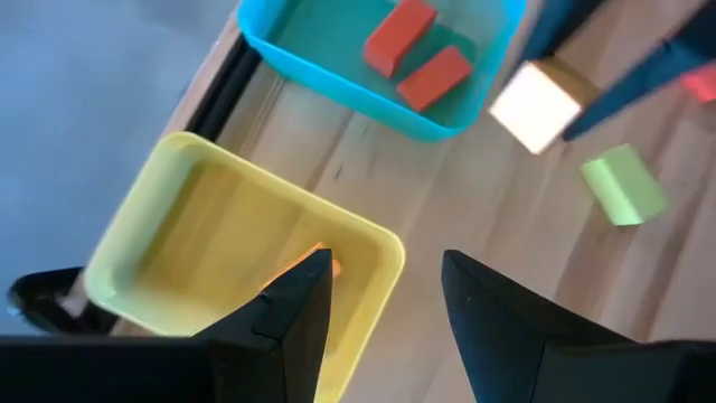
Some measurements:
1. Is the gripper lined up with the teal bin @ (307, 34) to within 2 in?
No
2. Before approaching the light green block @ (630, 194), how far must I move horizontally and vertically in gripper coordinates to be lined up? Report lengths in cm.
The sideways and vertical offset from the gripper's axis to the light green block @ (630, 194) is 20.5 cm to the right and 3.4 cm down.
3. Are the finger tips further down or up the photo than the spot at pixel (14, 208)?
The finger tips are further down in the photo.
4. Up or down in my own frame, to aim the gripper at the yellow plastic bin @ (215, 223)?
To aim directly at the yellow plastic bin @ (215, 223), the end effector must shift, in its own frame, down.
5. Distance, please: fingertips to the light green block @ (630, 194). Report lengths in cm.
Around 27.2 cm to the light green block @ (630, 194).
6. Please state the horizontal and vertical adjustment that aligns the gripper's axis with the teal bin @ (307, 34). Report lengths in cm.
In gripper coordinates, pointing the fingers straight at the teal bin @ (307, 34) calls for a shift of 5.9 cm to the left and 8.9 cm up.
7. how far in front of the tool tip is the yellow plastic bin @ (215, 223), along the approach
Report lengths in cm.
18.2 cm more.
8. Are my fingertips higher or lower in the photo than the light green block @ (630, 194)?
The fingertips are lower in the photo.
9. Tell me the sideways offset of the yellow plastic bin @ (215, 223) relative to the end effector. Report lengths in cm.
Close to 13.2 cm to the left.
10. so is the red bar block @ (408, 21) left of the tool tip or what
No
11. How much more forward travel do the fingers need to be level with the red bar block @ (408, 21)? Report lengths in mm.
It's 230 mm.
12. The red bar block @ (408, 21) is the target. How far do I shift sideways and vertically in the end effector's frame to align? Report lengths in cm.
To center the red bar block @ (408, 21) on the tool axis, the gripper moves 2.8 cm to the right and 9.5 cm up.
